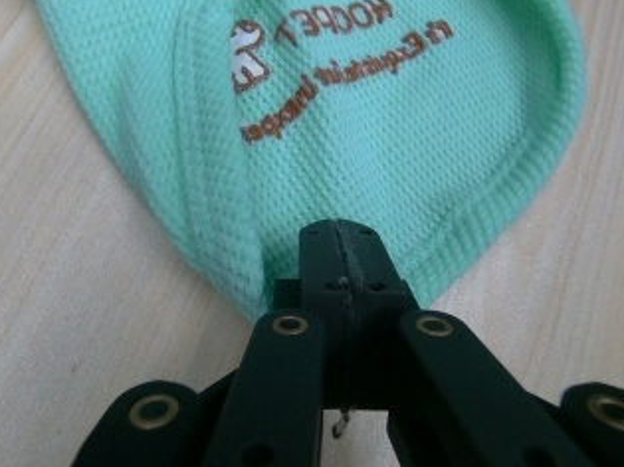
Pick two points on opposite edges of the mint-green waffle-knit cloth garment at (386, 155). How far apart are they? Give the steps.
Real span ≈ 13.2 cm
Opposite edges: (111, 155), (559, 155)
Span in the image = 559 − 111 = 448 px
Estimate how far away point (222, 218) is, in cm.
9.2
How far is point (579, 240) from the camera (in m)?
0.13
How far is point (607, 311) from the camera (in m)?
0.12
